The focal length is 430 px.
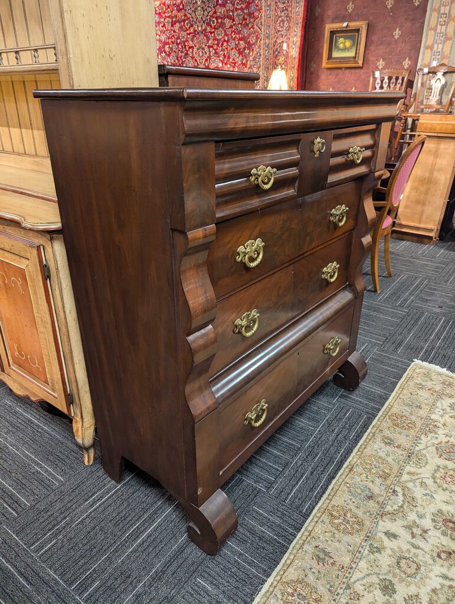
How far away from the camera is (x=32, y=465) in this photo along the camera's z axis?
1.66 metres

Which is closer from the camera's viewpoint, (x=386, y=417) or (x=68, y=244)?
(x=68, y=244)

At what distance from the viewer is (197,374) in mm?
1125

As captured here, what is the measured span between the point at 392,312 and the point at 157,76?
208 centimetres

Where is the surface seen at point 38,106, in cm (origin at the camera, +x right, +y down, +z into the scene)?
(-86, -89, 195)

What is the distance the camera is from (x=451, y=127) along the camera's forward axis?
3814 millimetres

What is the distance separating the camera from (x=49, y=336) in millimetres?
1493

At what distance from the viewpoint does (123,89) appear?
901 mm

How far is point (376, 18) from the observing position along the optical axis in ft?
16.3

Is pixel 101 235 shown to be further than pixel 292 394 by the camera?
No

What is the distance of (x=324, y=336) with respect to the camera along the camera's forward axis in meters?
1.76

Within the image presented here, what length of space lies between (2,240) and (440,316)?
2558 millimetres

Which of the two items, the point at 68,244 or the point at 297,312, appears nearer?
the point at 68,244

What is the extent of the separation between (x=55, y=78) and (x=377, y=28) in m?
4.65

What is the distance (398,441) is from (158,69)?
172 cm

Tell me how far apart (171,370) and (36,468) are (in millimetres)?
905

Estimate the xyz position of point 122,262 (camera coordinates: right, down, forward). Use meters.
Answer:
(-0.28, -0.10, 1.12)

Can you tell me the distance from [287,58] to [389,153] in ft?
6.46

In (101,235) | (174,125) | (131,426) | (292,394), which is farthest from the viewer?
(292,394)

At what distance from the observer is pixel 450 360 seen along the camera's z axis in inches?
91.4

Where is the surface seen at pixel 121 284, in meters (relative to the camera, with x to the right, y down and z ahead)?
(-0.29, -0.05, 1.16)

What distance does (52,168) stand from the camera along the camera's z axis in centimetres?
122

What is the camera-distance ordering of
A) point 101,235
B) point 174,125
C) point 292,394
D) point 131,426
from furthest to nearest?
point 292,394
point 131,426
point 101,235
point 174,125
